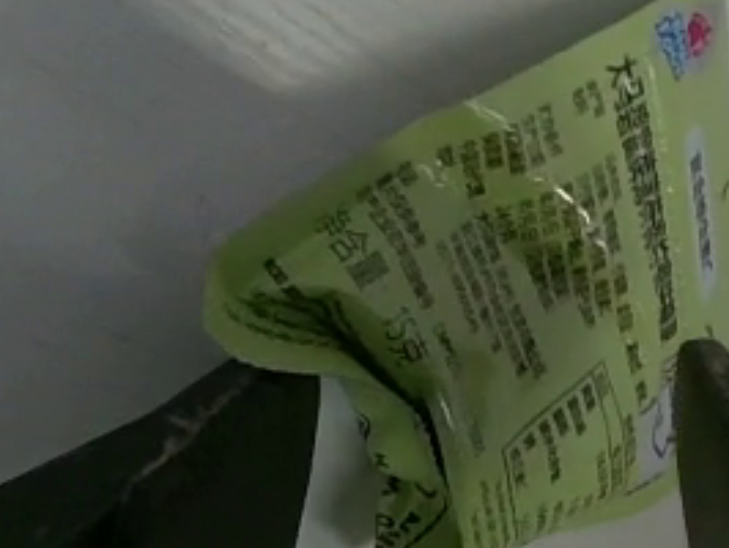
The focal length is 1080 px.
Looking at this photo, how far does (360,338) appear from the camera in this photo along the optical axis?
0.462ft

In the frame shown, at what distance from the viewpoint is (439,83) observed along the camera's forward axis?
0.505 feet

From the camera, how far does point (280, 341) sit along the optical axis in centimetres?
13.6

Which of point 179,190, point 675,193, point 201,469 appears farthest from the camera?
point 675,193

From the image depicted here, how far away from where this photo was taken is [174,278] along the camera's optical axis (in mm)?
146

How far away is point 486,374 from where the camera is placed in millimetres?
150

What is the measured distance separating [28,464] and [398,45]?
73mm

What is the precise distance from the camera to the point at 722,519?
11.0 cm

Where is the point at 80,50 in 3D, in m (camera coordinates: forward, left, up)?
(0.130, 0.032, 0.026)

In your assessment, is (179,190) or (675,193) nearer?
(179,190)

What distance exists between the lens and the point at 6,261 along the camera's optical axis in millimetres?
135

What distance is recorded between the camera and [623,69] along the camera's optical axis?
0.496 feet

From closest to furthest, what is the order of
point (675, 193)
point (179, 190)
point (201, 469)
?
point (201, 469) < point (179, 190) < point (675, 193)

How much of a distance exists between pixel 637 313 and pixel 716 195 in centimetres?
3.0

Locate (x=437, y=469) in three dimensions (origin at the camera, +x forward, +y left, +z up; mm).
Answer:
(158, -11, -28)

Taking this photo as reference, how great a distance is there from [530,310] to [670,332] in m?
0.04

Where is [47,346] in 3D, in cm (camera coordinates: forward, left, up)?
(14.2, 3.9, -0.9)

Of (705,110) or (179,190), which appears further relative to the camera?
(705,110)

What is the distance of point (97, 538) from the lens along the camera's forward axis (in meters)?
0.08

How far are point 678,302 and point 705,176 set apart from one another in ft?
0.07

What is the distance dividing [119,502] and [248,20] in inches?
2.70

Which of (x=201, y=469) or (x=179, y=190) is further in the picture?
(x=179, y=190)

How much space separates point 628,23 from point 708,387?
0.06 m
